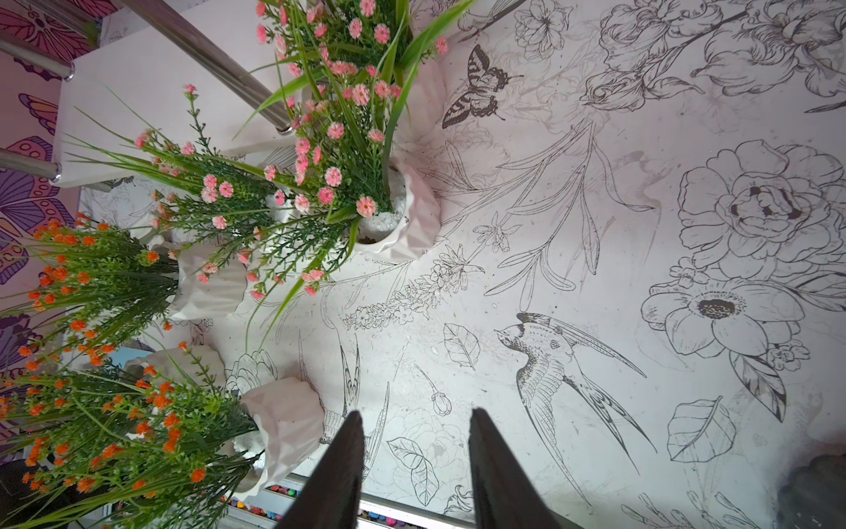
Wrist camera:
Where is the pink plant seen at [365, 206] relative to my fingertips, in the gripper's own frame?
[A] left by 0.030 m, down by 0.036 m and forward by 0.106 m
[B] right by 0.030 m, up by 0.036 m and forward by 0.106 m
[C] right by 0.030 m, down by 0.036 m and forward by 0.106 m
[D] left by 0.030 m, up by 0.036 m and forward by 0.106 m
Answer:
D
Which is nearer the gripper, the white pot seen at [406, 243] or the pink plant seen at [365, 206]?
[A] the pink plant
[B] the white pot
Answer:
A
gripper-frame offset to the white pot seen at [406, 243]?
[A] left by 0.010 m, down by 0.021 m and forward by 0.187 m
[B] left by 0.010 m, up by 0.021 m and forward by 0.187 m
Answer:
A
